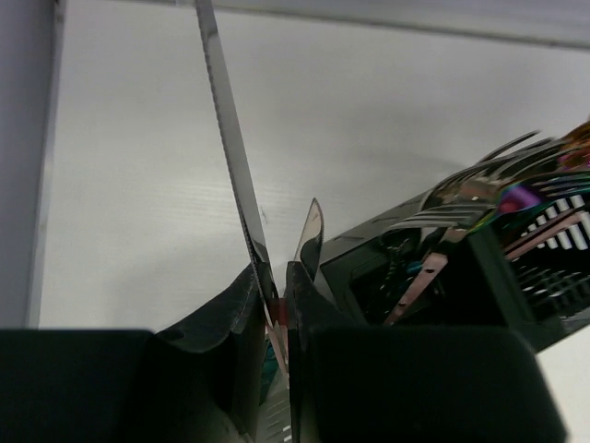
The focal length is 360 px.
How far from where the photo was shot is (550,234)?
0.763 feet

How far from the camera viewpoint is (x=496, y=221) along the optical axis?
212 millimetres

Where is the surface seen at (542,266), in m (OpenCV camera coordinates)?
(0.174, 0.027, 0.247)

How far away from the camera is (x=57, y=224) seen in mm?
314

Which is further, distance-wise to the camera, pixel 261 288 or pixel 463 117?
pixel 463 117

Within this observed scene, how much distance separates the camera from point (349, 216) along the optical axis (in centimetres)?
33.1

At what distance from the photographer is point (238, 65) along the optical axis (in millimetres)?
329

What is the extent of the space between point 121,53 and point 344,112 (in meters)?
0.209

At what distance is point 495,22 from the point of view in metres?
0.348

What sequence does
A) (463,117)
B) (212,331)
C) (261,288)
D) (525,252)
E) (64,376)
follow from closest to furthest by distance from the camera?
(64,376), (212,331), (261,288), (525,252), (463,117)

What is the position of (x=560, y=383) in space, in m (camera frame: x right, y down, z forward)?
(0.257, 0.149, 0.341)

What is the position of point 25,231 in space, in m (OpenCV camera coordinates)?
(-0.247, 0.004, 0.331)

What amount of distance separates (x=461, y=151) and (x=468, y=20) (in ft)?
0.427

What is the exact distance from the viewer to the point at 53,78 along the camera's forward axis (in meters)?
0.319

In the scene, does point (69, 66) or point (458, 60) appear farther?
point (458, 60)

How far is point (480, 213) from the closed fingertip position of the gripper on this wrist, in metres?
0.117

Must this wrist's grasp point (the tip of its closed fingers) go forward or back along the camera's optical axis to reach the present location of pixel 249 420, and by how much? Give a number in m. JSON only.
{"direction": "back", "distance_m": 0.051}

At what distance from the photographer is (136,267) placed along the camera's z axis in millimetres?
317

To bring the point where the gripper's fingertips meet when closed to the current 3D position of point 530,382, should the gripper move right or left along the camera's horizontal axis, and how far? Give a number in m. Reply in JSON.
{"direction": "right", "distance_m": 0.026}

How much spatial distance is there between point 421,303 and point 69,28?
1.287ft

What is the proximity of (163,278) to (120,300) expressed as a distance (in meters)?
0.042

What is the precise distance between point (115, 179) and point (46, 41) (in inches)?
5.76

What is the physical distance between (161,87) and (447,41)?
0.895ft

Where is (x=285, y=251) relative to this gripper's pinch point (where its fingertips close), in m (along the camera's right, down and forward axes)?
(0.000, 0.005, 0.177)

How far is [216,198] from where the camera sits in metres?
0.324

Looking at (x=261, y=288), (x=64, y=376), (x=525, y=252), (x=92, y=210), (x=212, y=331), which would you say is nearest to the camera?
(x=64, y=376)

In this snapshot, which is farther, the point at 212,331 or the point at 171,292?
the point at 171,292
